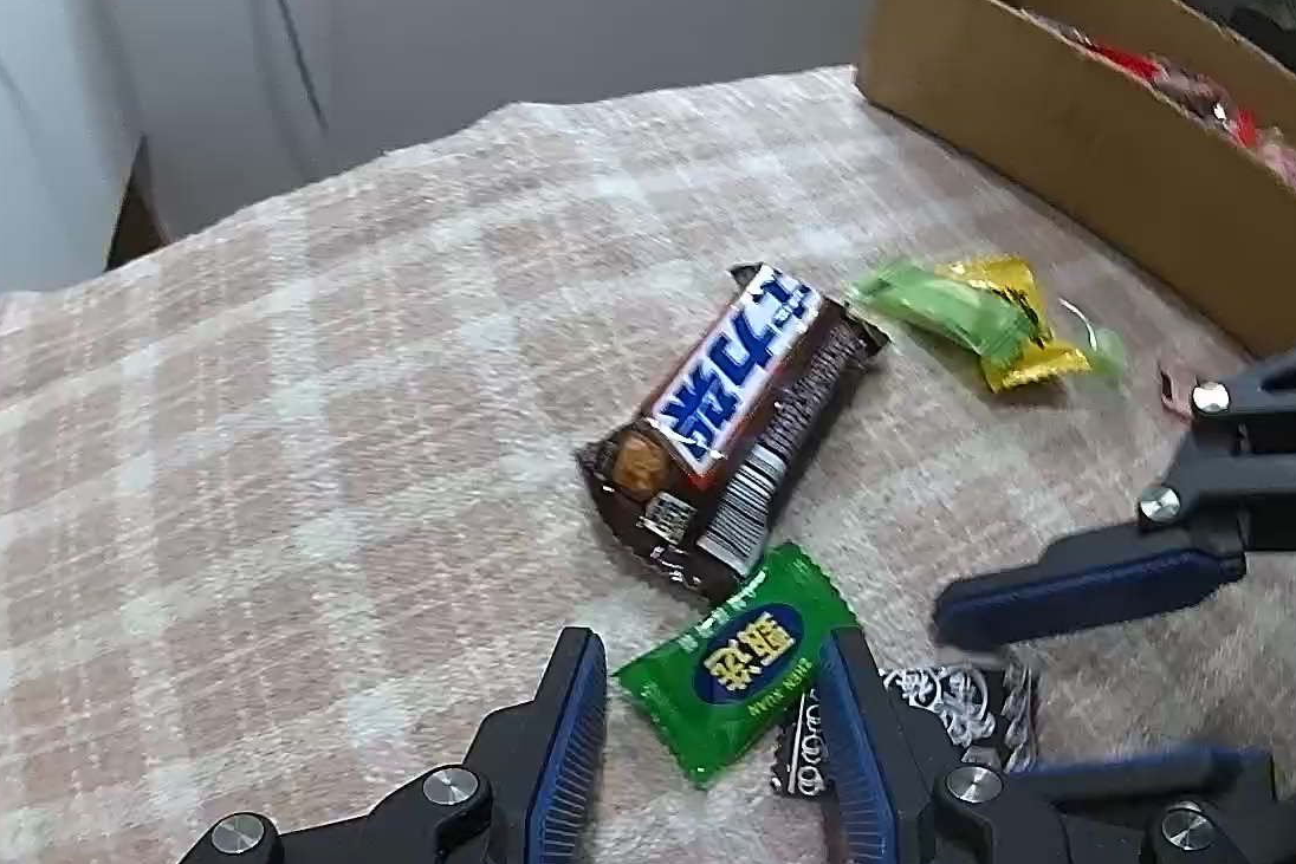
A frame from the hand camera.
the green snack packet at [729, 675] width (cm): 2.2
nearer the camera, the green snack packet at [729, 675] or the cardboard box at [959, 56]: green snack packet
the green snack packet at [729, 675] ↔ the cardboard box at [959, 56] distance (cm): 20.2
